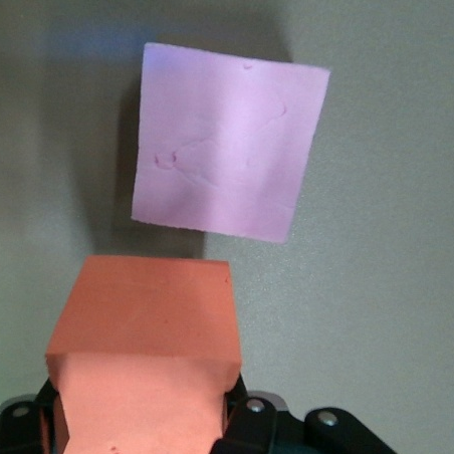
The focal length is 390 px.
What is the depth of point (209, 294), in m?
0.145
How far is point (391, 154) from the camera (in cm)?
18.7
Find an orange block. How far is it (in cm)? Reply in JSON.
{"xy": [144, 351], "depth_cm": 12.1}
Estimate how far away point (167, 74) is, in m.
0.126
